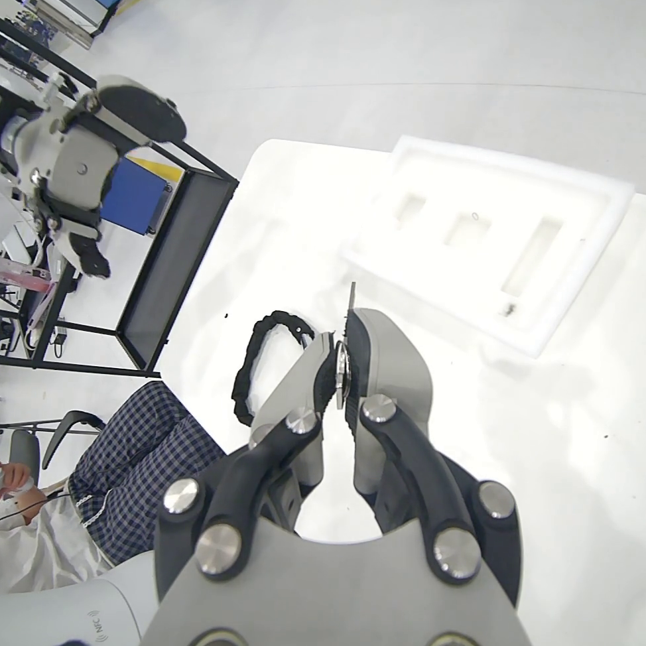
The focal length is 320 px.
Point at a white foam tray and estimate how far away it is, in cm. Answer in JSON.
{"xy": [497, 239], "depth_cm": 38.3}
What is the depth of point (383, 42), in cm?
134.7
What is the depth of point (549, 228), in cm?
35.4
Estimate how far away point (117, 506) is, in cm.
77.3
